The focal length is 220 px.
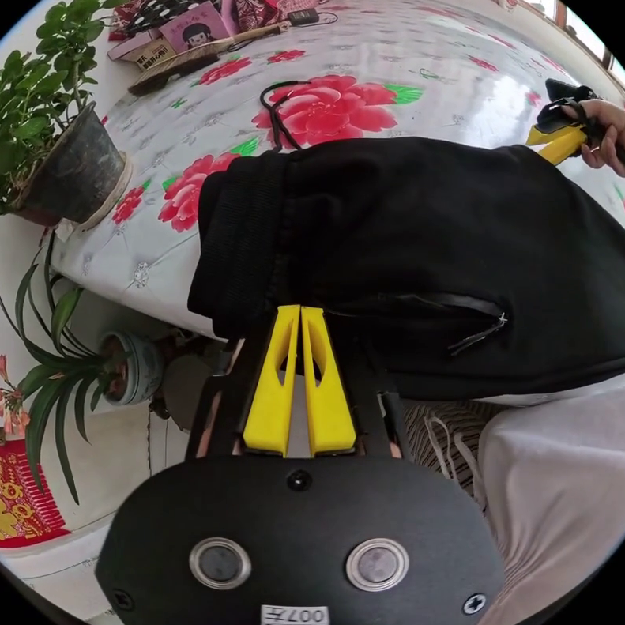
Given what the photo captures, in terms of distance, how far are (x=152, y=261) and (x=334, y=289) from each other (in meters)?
0.254

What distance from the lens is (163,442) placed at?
117.5 cm

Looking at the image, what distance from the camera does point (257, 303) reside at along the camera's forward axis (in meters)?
0.161

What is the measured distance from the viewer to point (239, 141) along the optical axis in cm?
26.6

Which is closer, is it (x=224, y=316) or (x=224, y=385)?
(x=224, y=385)

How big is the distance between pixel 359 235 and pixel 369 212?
0.020 meters

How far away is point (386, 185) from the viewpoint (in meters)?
0.153

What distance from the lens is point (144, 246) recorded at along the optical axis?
257 mm

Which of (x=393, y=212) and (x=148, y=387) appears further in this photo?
(x=148, y=387)

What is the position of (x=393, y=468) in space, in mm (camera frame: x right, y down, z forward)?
(22, 42, 49)

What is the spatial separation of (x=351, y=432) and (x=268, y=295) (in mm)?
121

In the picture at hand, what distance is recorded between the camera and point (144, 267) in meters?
0.251

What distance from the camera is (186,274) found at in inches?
9.27

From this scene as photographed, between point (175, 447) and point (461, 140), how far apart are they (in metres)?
1.866

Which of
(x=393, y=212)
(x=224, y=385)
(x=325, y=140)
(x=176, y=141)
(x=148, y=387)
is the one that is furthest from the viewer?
(x=148, y=387)

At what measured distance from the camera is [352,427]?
6.6cm

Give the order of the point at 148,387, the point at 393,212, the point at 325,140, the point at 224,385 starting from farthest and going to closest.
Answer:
the point at 148,387 > the point at 325,140 > the point at 393,212 > the point at 224,385

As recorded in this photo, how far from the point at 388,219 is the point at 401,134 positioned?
190 mm

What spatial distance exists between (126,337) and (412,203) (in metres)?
0.917

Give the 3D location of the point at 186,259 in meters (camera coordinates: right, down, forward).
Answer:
(-0.151, -0.064, 0.238)

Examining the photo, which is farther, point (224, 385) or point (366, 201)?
point (366, 201)

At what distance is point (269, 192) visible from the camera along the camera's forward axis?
157 millimetres

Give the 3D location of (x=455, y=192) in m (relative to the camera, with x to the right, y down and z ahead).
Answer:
(0.129, -0.106, 0.157)
